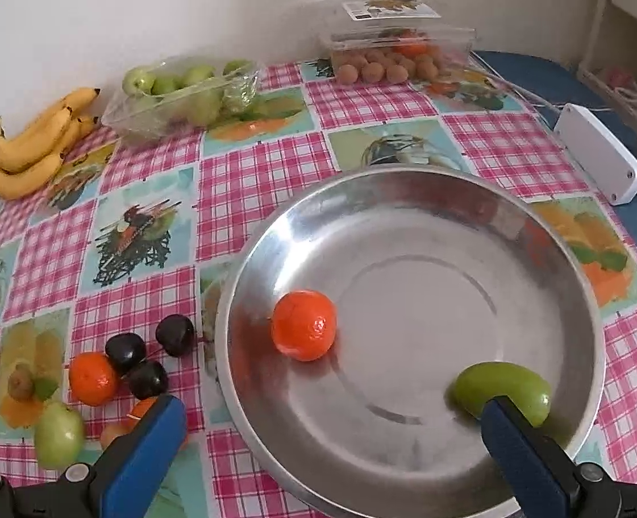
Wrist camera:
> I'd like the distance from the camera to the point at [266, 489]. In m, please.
0.160 metres
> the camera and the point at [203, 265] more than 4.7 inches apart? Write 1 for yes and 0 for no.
1
